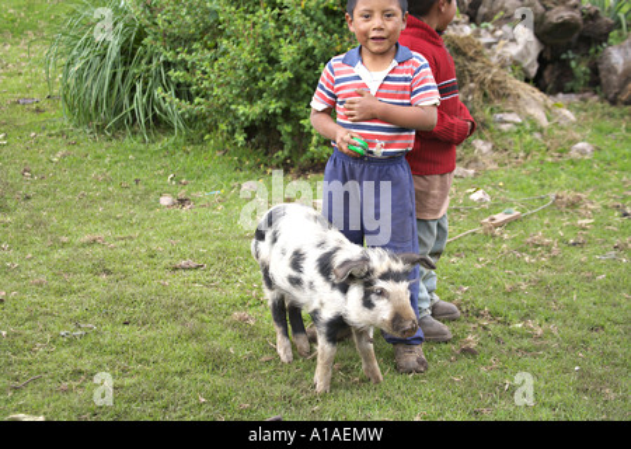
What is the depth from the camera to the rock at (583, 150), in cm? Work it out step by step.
Edge pixels: (570, 149), (594, 149)
True span across the view ≈ 31.4 cm
Span in the image = 594 − 570 = 24 px
Focal length ≈ 630 px
Distance = focal length × true span ÷ span in the image = 630 × 31.4 ÷ 24 = 824.2 cm
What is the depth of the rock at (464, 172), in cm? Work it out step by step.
Edge pixels: (453, 171), (475, 173)
True span across the view ≈ 26.4 cm
Span in the image = √((475 − 453)² + (173 − 171)²) = 22 px
Distance = focal length × true span ÷ span in the image = 630 × 26.4 ÷ 22 = 756.0 cm
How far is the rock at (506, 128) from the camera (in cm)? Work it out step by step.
Edge pixels: (497, 127), (516, 127)
True span across the view ≈ 26.7 cm
Span in the image = 516 − 497 = 19 px
Distance = focal length × true span ÷ span in the image = 630 × 26.7 ÷ 19 = 885.3 cm
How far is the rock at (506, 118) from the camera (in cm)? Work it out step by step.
Edge pixels: (493, 116), (522, 119)
True span across the view ≈ 40.3 cm
Span in the image = √((522 − 493)² + (119 − 116)²) = 29 px
Distance = focal length × true span ÷ span in the image = 630 × 40.3 ÷ 29 = 875.5 cm
